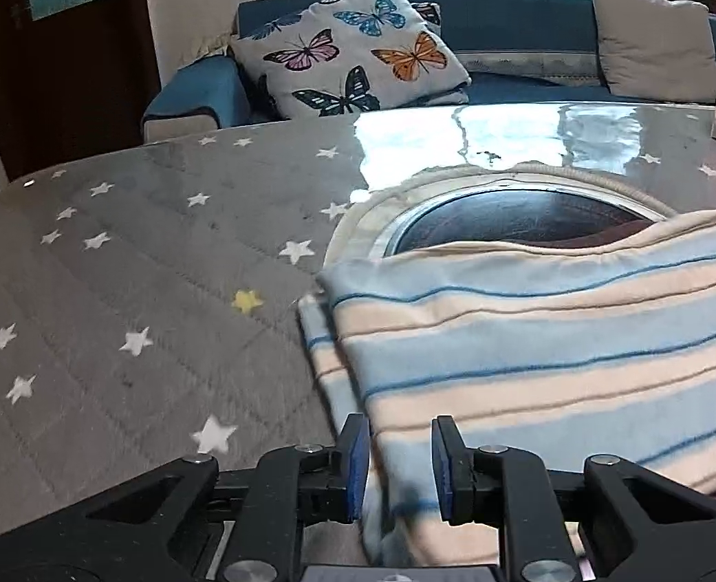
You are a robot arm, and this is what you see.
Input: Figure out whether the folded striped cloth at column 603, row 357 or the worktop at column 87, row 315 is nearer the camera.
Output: folded striped cloth
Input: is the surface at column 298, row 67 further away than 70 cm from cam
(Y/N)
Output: Y
